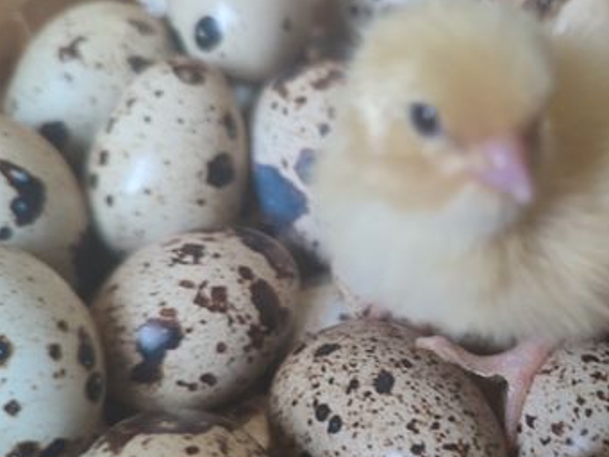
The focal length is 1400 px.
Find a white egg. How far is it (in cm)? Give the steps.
Location: (168, 157)
Edges: (122, 252), (211, 68)
Apparent size = √((211 - 122)² + (252 - 68)²) = 204 px
Real size ≈ 2.8 cm
Distance from the camera = focal length · real size / apparent size = 1400 · 2.8 / 204 = 19.2 cm
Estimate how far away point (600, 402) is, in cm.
16.8
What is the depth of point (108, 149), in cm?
18.8
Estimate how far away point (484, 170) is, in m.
0.149
